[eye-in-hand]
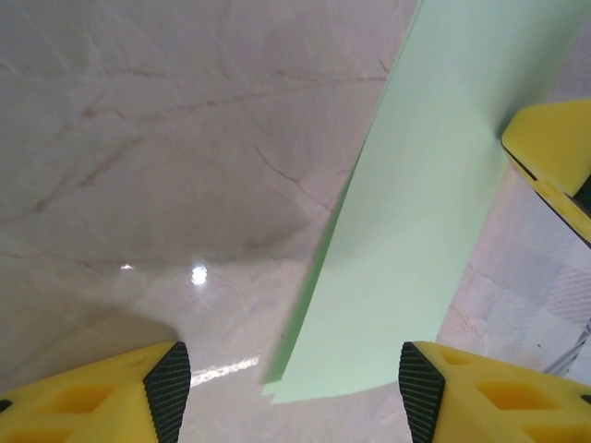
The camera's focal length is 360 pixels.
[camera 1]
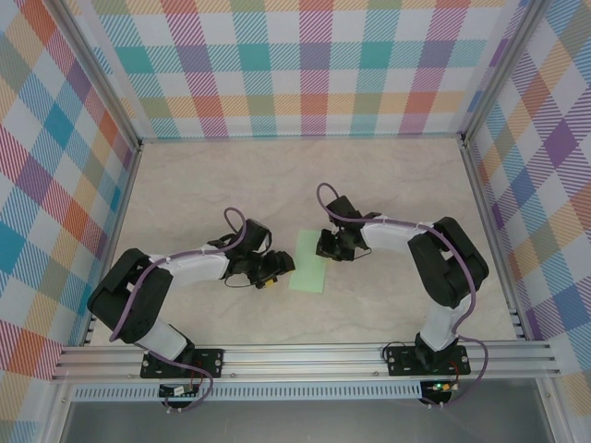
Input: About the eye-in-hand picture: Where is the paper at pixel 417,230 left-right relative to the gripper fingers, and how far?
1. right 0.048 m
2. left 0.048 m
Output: 1.
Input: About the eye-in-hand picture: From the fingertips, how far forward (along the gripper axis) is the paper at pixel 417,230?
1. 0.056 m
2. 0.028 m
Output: 1.
